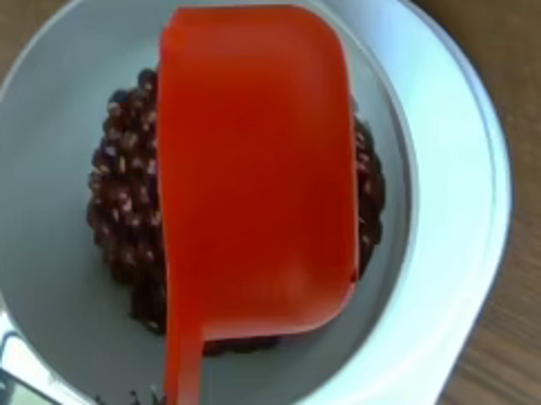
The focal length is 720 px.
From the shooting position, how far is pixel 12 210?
0.674 feet

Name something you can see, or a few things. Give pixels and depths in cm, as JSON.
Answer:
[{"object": "beans", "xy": [128, 205], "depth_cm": 22.9}, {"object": "red scoop", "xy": [252, 172], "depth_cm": 9.0}, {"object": "white bowl", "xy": [32, 136], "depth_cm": 20.9}]

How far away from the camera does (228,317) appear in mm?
90

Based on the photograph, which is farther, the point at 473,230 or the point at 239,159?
the point at 473,230

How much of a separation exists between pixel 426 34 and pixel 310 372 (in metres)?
0.101

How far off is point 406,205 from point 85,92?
10.4 centimetres

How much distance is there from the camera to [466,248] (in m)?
0.212

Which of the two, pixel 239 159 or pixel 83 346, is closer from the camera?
pixel 239 159

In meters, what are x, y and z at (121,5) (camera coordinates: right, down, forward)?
(-0.041, -0.054, 0.194)

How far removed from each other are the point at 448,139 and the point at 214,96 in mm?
133

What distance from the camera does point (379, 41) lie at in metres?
0.212

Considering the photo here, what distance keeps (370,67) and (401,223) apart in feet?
0.124

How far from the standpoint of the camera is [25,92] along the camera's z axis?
198 millimetres

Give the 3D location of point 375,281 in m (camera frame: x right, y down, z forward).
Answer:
(0.027, 0.020, 0.193)

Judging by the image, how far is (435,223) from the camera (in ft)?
0.693

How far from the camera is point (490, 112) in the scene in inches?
8.73

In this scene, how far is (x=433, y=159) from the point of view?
0.689ft

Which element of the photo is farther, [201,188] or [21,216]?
[21,216]
